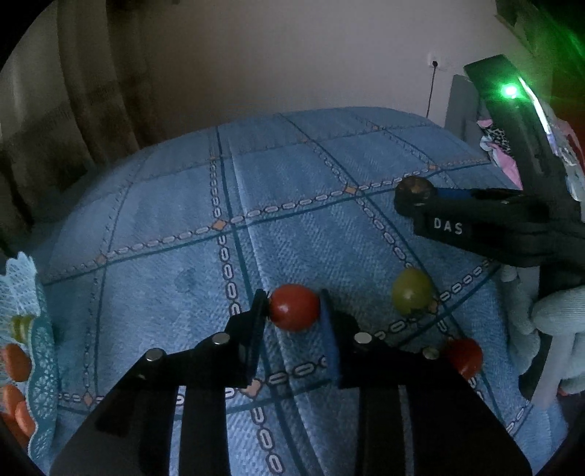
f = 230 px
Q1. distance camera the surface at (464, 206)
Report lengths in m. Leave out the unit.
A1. 0.087

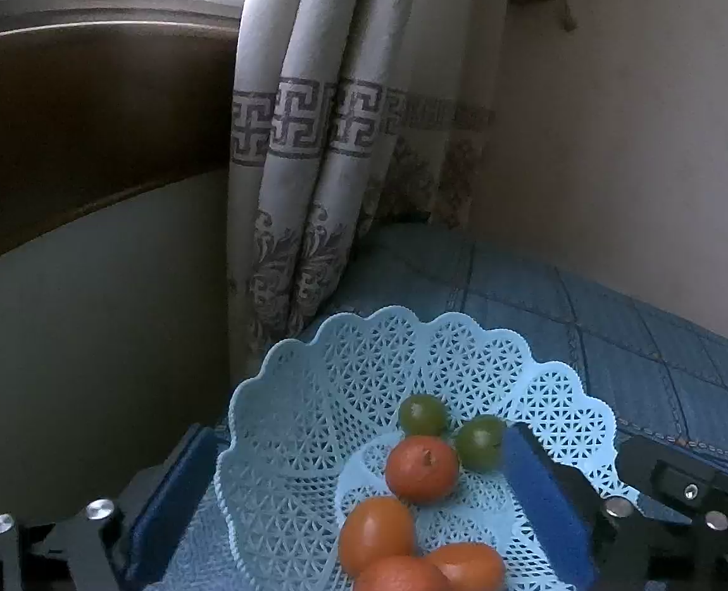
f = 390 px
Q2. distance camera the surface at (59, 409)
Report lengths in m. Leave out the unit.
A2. 0.186

